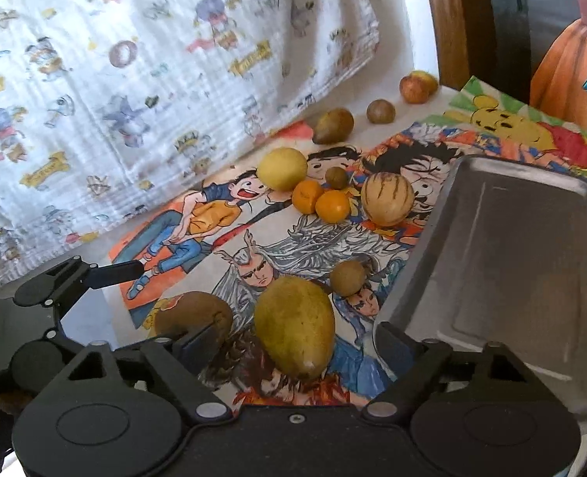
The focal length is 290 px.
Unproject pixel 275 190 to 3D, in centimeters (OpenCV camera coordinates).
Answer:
(-2.3, -6.0, 35.7)

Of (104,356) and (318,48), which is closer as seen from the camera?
(104,356)

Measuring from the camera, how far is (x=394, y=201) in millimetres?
247

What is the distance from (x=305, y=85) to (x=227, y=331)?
385 millimetres

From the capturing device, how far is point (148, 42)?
0.25m

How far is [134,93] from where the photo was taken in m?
0.28

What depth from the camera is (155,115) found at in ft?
1.00

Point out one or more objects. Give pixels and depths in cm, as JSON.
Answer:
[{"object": "tray", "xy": [507, 253], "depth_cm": 21.0}, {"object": "kiwi", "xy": [193, 312], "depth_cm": 19.1}, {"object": "pear", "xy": [294, 326], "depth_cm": 16.7}]

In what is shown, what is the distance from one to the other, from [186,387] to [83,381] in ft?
0.10

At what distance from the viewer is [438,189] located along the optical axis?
30.0 cm

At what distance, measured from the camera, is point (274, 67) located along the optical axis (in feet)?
1.19

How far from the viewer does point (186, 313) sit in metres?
0.19

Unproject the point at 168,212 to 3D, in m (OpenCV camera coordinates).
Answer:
(-0.179, -0.039, 0.388)

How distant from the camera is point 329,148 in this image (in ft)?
1.40

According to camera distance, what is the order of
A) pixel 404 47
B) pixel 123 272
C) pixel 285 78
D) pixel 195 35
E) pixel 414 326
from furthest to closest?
pixel 404 47
pixel 285 78
pixel 195 35
pixel 123 272
pixel 414 326

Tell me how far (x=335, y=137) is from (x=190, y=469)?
17.30 inches

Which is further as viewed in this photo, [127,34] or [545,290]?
[127,34]

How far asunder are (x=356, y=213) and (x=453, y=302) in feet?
0.46
